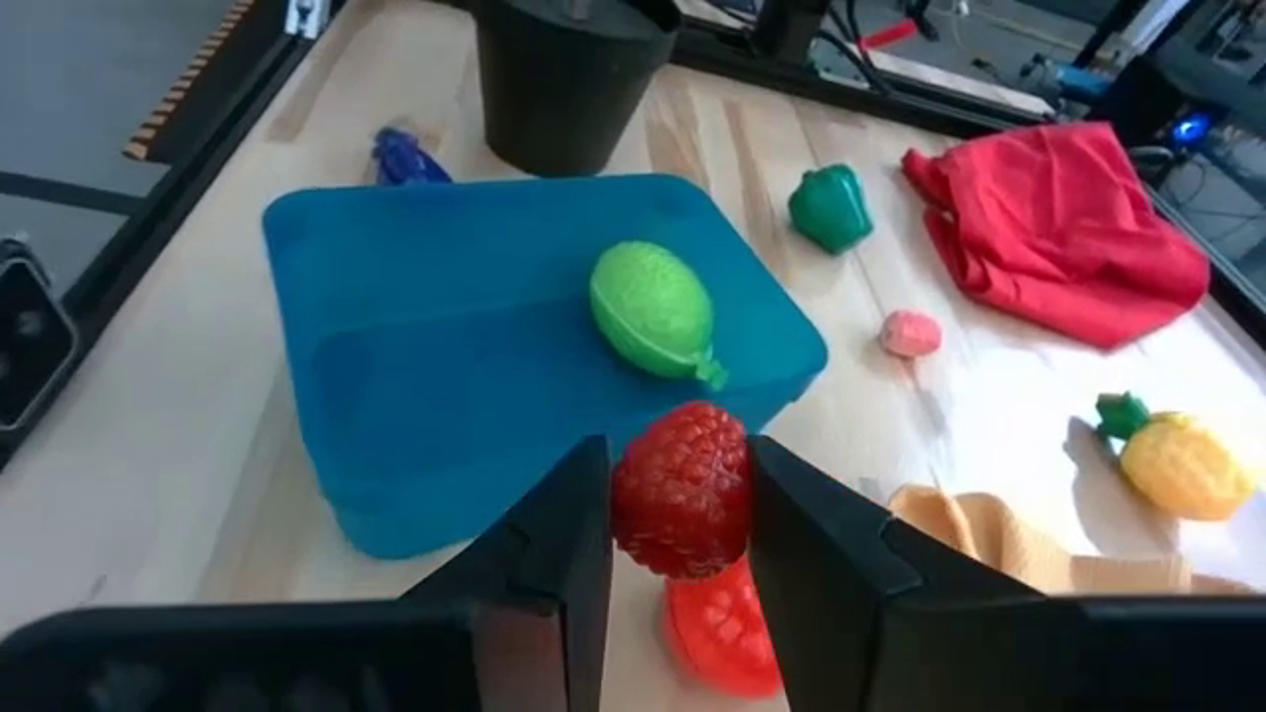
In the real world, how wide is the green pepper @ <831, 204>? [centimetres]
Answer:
The physical width of the green pepper @ <831, 204> comes out to 4.8 cm.
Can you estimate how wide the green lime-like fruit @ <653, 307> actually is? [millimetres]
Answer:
The width of the green lime-like fruit @ <653, 307> is 50 mm.
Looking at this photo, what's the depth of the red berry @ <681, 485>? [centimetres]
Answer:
The range from the camera to the red berry @ <681, 485> is 9.4 cm.
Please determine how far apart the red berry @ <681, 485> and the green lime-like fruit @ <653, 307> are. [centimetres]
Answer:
From the red berry @ <681, 485> to the green lime-like fruit @ <653, 307> it is 18.5 cm.
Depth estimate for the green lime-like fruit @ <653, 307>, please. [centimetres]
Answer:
Relative to the camera, the green lime-like fruit @ <653, 307> sits at a depth of 27.5 cm.
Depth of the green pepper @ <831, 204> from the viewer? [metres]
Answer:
From where the picture was taken, the green pepper @ <831, 204> is about 0.399 m away.
